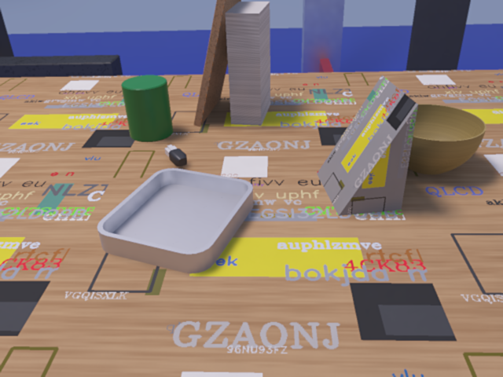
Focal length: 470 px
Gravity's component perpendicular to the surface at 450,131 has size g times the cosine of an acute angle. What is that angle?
66°.
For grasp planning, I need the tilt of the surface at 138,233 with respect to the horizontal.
0°.
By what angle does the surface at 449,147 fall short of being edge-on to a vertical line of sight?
4°.
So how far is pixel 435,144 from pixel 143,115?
31.8 centimeters.
